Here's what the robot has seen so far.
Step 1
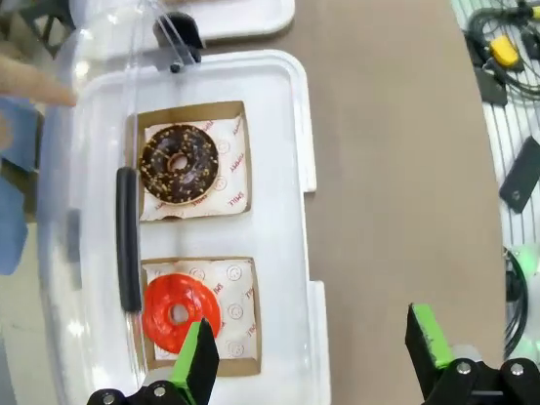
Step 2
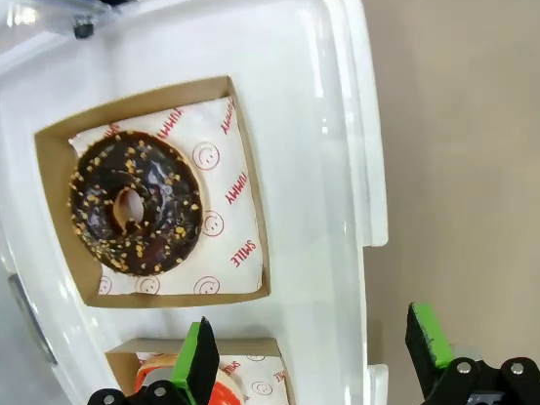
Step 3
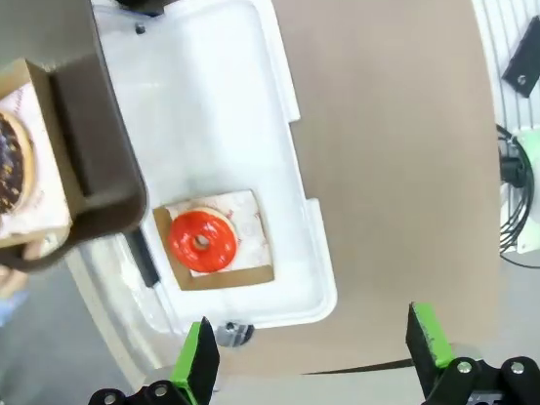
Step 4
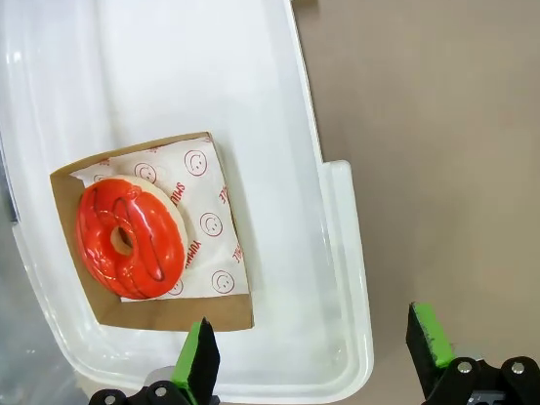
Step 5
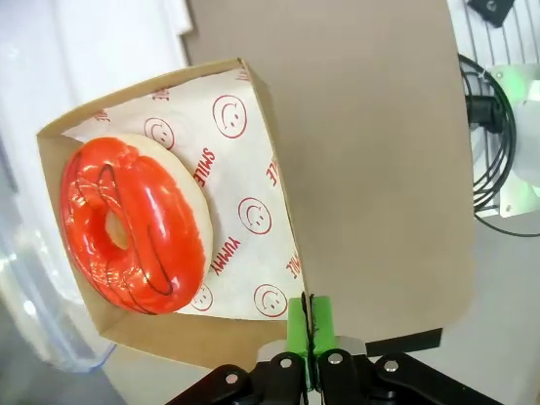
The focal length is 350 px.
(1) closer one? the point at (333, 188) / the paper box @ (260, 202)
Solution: the paper box @ (260, 202)
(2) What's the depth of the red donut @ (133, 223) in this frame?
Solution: 0.137 m
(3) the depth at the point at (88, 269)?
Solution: 0.155 m
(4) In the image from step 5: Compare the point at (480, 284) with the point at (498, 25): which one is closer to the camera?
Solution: the point at (498, 25)
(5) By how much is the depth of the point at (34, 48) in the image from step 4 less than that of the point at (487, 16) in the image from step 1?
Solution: 0.335 m
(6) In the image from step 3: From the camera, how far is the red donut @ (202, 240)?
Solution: 0.461 m
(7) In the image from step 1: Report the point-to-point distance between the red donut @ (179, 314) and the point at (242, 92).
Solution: 0.270 m
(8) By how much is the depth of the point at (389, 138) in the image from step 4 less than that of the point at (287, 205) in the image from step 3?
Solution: 0.241 m
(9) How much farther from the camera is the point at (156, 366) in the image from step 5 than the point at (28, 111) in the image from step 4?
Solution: 1.489 m
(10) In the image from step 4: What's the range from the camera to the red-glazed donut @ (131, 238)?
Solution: 0.227 m
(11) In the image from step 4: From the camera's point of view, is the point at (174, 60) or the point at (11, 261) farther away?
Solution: the point at (11, 261)
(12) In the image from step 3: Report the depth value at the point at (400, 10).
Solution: 0.364 m
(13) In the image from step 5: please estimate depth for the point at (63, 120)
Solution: 0.157 m
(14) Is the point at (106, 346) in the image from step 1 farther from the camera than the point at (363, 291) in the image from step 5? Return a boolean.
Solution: false
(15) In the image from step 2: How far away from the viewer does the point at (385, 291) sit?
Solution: 0.238 m
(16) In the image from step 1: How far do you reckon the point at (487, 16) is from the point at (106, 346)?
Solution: 0.849 m
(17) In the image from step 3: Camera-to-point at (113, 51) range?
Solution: 0.419 m
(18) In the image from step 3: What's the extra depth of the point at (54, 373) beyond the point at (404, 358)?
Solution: 1.582 m
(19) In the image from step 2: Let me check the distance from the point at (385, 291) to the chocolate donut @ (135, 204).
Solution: 0.181 m
